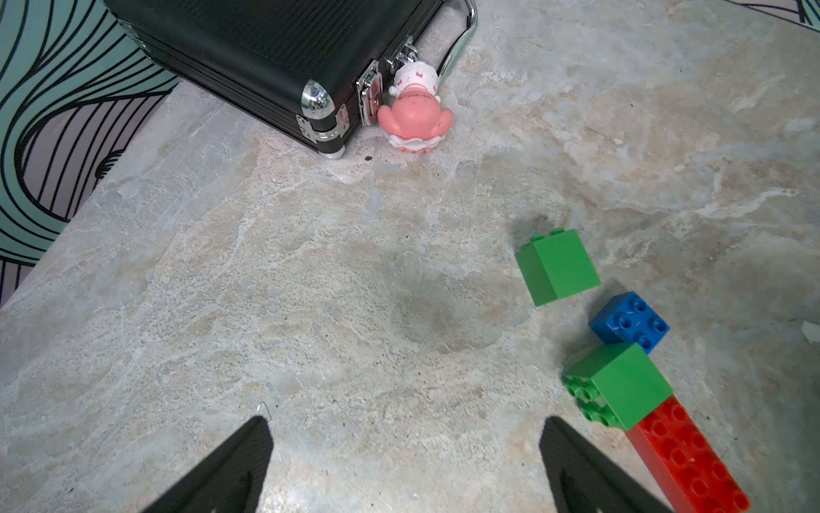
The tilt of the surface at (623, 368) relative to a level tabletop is 0°.
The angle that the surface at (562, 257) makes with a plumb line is 89°.
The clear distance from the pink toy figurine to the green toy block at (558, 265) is 99 mm.
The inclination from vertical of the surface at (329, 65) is 83°.
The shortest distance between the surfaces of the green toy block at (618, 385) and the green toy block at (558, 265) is 36 mm.
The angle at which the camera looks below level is 72°.
